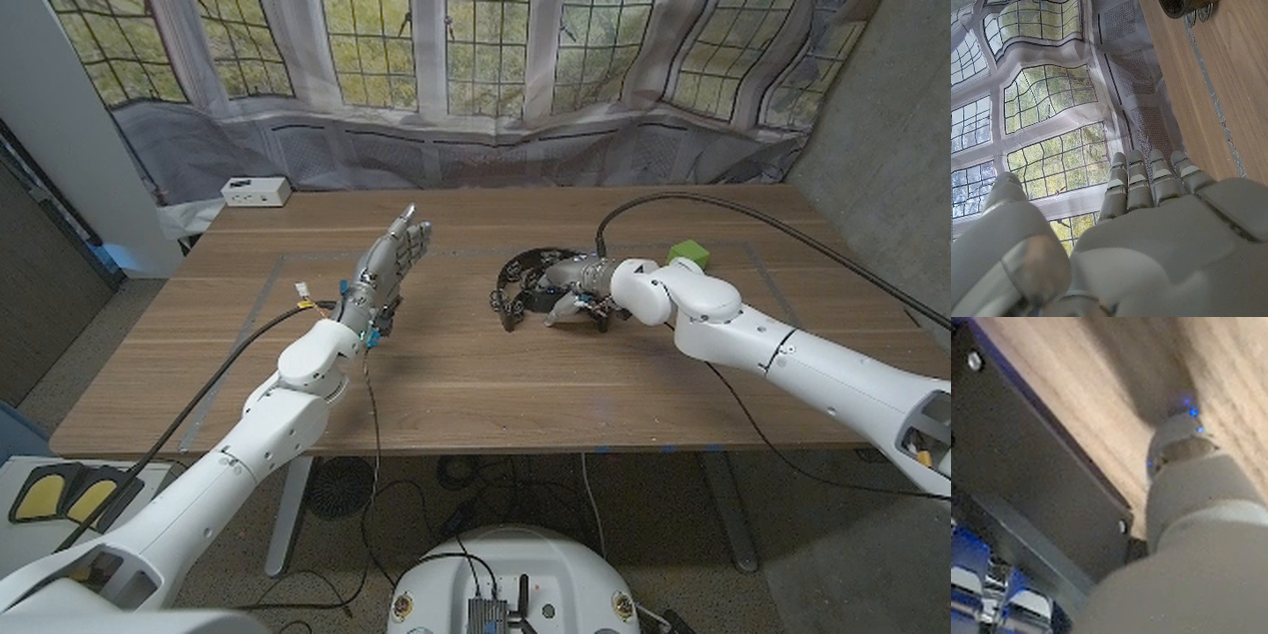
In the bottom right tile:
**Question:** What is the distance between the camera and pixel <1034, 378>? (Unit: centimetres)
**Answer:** 14.5 cm

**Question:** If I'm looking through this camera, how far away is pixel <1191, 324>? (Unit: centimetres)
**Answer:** 13.0 cm

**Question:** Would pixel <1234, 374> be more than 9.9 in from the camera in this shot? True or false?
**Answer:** false

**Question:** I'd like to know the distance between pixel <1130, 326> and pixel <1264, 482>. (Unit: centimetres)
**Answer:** 6.4 cm

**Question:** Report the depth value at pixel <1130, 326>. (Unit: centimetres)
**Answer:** 13.1 cm

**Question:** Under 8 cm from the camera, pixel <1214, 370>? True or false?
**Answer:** false

